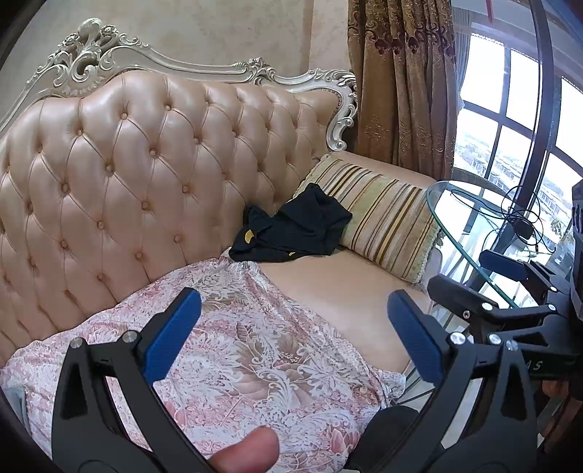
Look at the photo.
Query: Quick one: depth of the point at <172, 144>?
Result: approx. 0.52 m
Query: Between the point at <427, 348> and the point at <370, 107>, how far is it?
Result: approx. 0.97 m
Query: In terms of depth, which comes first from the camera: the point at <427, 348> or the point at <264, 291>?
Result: the point at <427, 348>
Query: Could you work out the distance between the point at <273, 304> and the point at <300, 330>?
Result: approx. 0.10 m
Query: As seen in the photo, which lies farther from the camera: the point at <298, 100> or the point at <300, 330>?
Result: the point at <298, 100>
